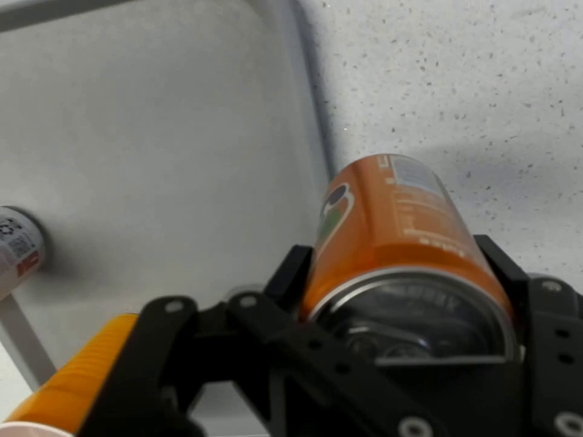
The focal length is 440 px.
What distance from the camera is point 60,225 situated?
0.345 meters

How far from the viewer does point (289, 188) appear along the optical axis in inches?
12.03

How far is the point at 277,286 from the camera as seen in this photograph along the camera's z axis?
13.1 cm

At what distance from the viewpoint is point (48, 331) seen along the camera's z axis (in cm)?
40.1

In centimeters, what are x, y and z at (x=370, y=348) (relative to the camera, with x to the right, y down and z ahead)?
(2.1, 3.4, 11.7)

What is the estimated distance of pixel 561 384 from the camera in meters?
0.076

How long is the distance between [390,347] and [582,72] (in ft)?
0.744

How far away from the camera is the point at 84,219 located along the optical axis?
13.38 inches

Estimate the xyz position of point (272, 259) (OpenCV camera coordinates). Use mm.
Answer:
(-14, 31, 333)

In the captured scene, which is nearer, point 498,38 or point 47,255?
point 498,38

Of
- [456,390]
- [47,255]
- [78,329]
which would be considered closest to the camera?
[456,390]

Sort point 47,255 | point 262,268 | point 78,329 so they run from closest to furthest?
1. point 262,268
2. point 47,255
3. point 78,329

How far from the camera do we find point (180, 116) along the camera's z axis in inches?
11.53

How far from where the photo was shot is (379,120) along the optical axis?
0.914 feet

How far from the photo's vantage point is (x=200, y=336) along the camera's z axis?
0.368 feet

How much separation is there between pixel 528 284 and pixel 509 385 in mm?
39

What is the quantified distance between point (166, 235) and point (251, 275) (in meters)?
0.071

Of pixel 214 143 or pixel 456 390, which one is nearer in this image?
pixel 456 390

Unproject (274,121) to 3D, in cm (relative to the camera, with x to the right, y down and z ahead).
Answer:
(-1.1, -6.3, 28.5)

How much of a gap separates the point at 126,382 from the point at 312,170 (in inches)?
8.18

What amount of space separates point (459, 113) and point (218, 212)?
17.6 centimetres

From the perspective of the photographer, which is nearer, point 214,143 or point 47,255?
point 214,143

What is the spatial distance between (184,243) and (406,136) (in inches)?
7.06
